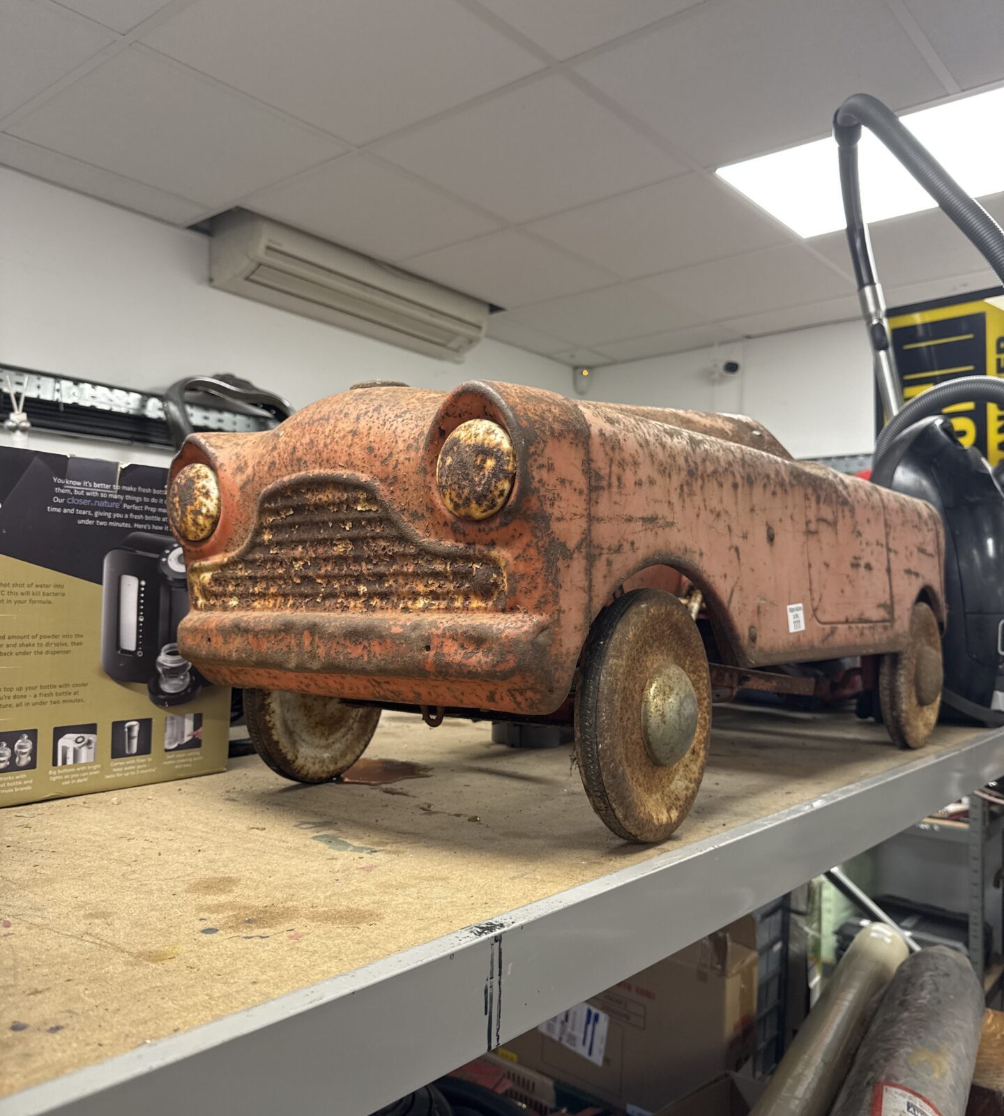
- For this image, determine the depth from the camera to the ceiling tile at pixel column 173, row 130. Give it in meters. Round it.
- 2.7m.
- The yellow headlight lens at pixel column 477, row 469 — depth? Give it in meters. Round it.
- 1.1m.
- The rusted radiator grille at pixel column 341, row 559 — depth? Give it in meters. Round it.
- 1.2m.
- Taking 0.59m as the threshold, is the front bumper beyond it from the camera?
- Yes.
